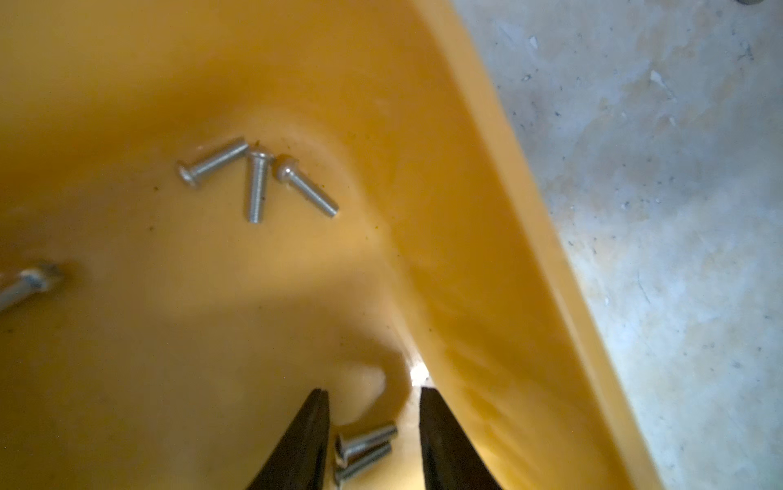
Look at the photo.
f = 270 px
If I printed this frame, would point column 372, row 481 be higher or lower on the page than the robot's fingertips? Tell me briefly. In the frame, point column 372, row 481 appears lower than the robot's fingertips.
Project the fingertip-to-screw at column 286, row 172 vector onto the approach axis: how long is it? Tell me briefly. The screw at column 286, row 172: 3.5 centimeters.
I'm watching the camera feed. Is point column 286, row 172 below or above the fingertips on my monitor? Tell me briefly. In the image, point column 286, row 172 is above the fingertips.
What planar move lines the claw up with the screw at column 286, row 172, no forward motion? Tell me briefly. Just 3.4 centimeters left and 6.5 centimeters up.
